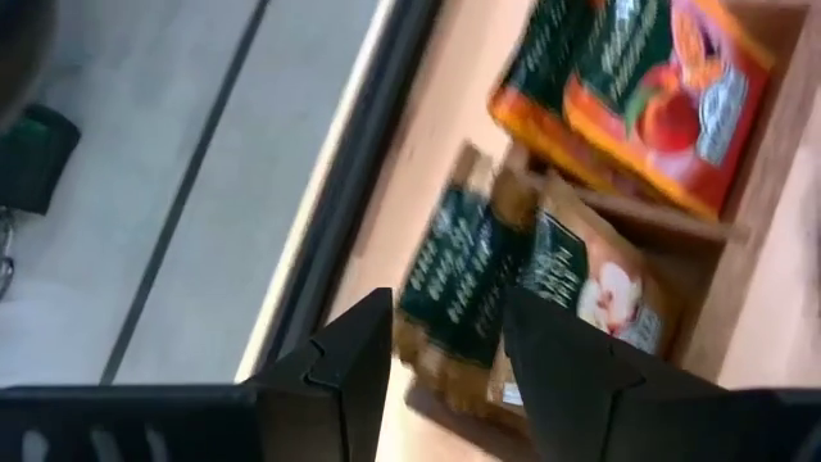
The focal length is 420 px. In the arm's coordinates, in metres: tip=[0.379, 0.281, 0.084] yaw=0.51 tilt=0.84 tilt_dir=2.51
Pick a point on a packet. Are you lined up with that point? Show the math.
Packet: at (665, 89)
Spot straight below the gripper: (464, 315)
Error right in the picture ~ 0.065 m
Error up in the picture ~ 0.065 m
Picture right, in the arm's axes = (cos(yaw), sin(yaw)) = (cos(0.51), sin(0.51)) = (0.873, 0.488)
Picture up, in the arm's axes = (-sin(yaw), cos(yaw)) = (-0.488, 0.873)
Move = error right * picture right + error up * picture up = 0.065 * (0.873, 0.488) + 0.065 * (-0.488, 0.873) = (0.025, 0.088) m
Target = tip + move = (0.379, 0.281) + (0.025, 0.088) = (0.404, 0.369) m
Length of the move = sqrt(0.025**2 + 0.088**2) = 0.091 m
Lined up (within 0.02 m)? 0.091 >= 0.02, so no
